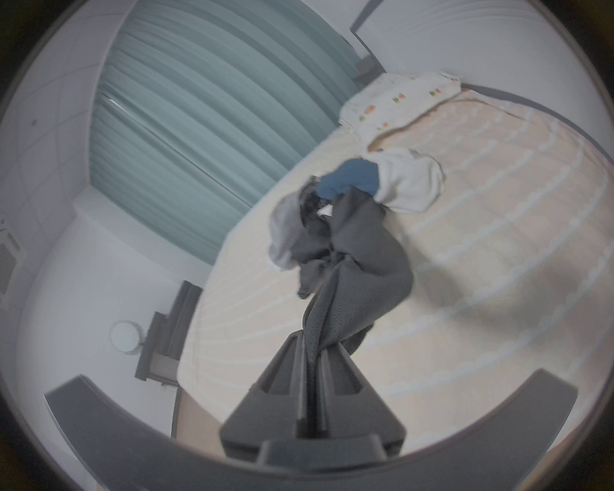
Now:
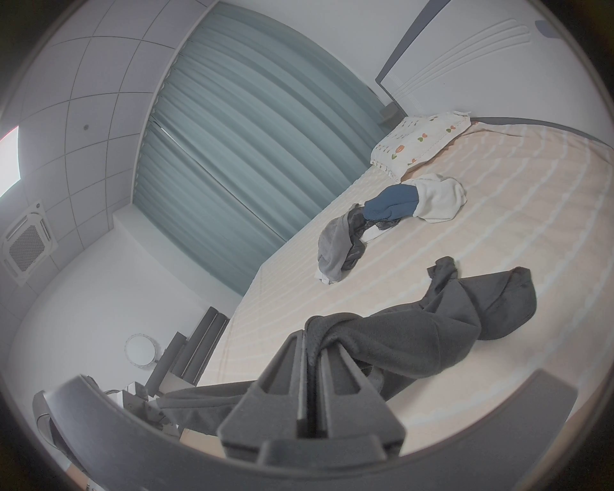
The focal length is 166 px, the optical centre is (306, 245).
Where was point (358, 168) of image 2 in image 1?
[327, 126]
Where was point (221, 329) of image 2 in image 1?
[198, 301]
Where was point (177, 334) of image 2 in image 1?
[156, 313]
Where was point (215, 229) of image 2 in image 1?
[176, 200]
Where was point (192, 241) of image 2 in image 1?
[156, 215]
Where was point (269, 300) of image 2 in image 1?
[231, 279]
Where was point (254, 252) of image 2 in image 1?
[220, 220]
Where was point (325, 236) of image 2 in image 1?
[274, 218]
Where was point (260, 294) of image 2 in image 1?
[224, 270]
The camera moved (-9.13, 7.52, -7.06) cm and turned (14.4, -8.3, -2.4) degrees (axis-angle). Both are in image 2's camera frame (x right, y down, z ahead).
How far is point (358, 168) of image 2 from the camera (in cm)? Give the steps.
Match in image 1: (327, 126)
Lens distortion: too large to triangulate
Depth by eye ≈ 141.9 cm
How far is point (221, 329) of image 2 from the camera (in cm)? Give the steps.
Match in image 1: (198, 301)
Lens distortion: too large to triangulate
Depth by eye ≈ 232.0 cm
